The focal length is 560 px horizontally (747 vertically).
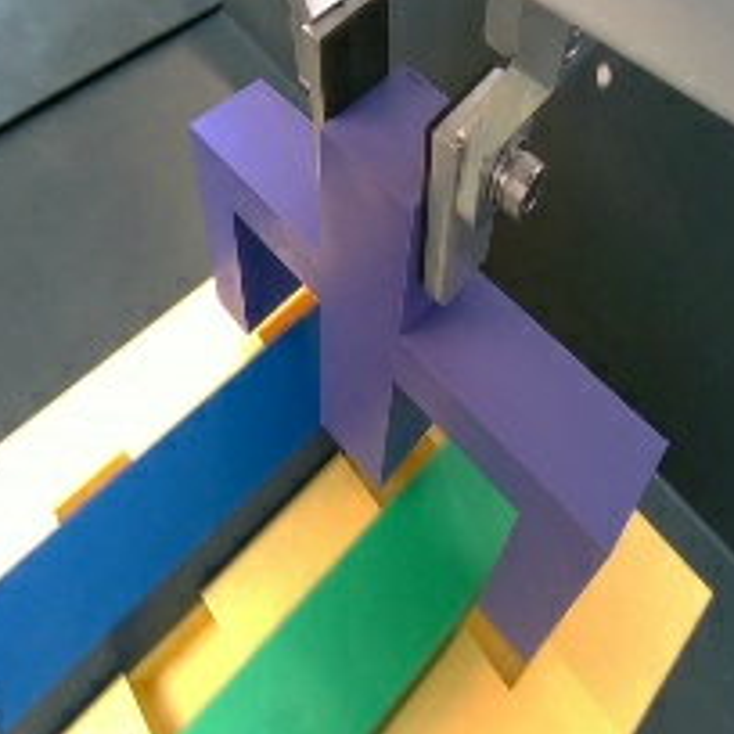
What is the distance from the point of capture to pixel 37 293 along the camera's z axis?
34.4cm

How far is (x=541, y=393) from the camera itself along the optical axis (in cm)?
14.2

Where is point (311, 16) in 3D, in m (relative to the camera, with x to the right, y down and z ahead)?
(-0.013, -0.059, 0.123)

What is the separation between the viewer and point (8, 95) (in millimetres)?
399

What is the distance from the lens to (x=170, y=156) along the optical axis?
1.298ft

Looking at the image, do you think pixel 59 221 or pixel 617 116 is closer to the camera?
pixel 617 116

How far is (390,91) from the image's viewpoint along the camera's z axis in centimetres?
14.0

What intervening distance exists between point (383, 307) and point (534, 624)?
0.083 meters

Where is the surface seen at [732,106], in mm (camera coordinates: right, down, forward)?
(43, -23, 64)

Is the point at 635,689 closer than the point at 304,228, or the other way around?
the point at 304,228

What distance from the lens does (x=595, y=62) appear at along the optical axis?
260 millimetres

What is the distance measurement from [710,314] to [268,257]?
0.203m

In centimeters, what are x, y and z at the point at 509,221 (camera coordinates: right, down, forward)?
(8.3, -6.4, 32.6)

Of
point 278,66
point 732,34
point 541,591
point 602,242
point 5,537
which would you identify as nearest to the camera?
point 732,34

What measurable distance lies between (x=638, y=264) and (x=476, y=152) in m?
0.204

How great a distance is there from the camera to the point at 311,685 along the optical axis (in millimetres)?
179

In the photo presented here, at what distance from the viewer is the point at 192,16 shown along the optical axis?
1.490 ft

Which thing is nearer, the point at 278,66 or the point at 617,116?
the point at 617,116

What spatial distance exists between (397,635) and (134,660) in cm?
10.1

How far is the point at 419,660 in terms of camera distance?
0.182 meters

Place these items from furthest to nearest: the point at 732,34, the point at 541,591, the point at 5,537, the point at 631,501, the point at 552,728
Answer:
the point at 5,537 → the point at 552,728 → the point at 541,591 → the point at 631,501 → the point at 732,34

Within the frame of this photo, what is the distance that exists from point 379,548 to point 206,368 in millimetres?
112

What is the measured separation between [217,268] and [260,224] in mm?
51
